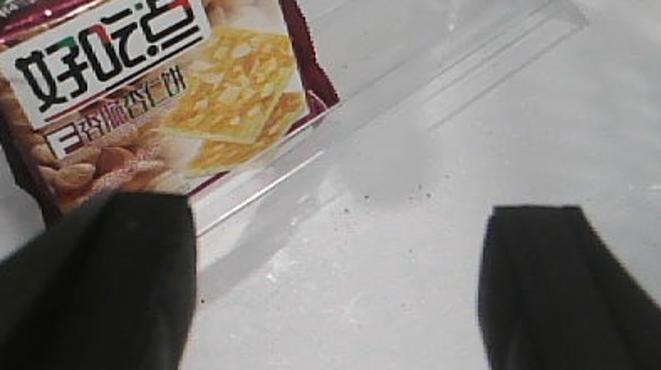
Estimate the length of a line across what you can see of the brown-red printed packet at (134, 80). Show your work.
Real size ≈ 13.3 cm
Edge pixels: (1, 145), (296, 3)
Size in the image = sqrt((296 - 1)^2 + (145 - 3)^2) = 327 px
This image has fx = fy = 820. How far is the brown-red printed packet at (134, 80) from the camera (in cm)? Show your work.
Depth = focal length * real size / size in the image = 820 * 13.3 / 327 = 33.4 cm
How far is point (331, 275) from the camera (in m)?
0.369
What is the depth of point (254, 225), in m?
0.384
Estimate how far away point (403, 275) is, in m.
0.369
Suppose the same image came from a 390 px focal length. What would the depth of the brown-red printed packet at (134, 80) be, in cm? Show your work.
Depth = focal length * real size / size in the image = 390 * 13.3 / 327 = 15.9 cm
